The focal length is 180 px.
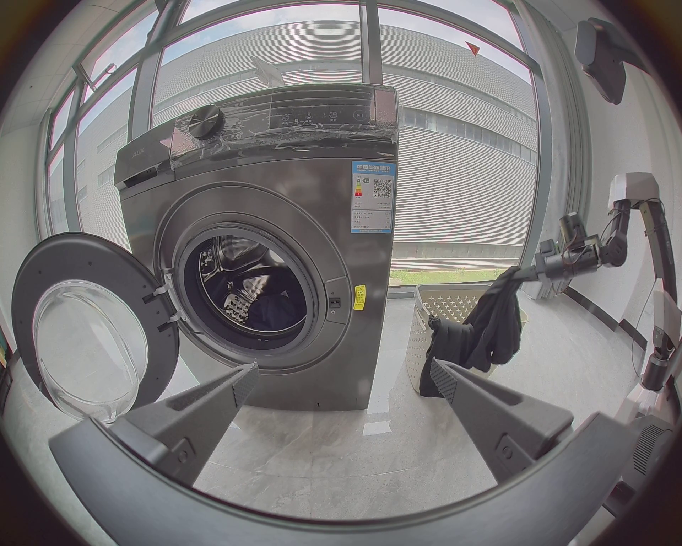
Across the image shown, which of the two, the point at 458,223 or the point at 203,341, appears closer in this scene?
the point at 203,341

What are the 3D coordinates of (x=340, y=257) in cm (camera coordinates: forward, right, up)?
(30.8, -0.1, 2.5)

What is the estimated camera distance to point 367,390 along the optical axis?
1.576ft

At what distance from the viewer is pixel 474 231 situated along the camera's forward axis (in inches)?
44.27

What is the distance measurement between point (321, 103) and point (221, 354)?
1.933 ft

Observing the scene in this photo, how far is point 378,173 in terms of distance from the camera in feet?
0.82

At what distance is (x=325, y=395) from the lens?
483 millimetres

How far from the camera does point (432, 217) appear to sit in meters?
1.07

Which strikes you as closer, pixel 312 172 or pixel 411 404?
pixel 312 172

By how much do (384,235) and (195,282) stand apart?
1.437ft

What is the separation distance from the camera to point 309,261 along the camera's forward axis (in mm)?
316

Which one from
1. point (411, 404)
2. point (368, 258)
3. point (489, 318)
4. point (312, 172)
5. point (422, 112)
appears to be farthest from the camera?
point (422, 112)

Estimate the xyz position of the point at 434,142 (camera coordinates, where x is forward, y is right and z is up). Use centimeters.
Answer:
(87.6, 55.3, 77.3)

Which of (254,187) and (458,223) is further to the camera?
(458,223)

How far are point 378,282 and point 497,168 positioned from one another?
1404 millimetres

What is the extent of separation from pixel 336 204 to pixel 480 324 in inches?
18.06

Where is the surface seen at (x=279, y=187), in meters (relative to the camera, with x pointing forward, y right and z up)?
(0.255, -0.092, 0.129)

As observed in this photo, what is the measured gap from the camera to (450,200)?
1.03 meters

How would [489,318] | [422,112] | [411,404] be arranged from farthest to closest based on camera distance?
[422,112] > [411,404] > [489,318]

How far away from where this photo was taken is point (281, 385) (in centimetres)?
45.8

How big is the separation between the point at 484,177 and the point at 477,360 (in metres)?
1.20

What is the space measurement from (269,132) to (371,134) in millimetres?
142

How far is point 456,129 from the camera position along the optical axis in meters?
0.83
